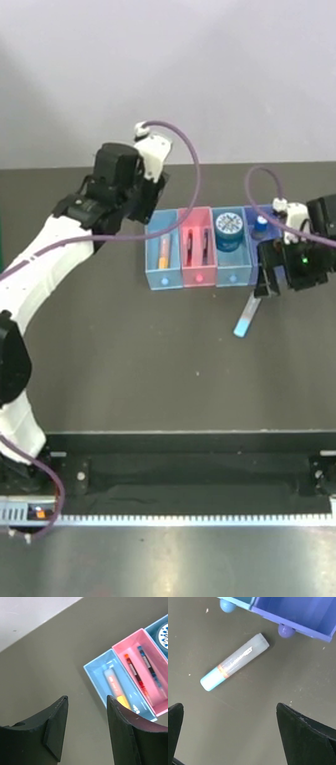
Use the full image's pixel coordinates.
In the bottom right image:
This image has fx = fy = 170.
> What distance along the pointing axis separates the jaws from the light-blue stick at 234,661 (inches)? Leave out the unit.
3.7
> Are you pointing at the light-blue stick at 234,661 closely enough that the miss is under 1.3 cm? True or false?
False
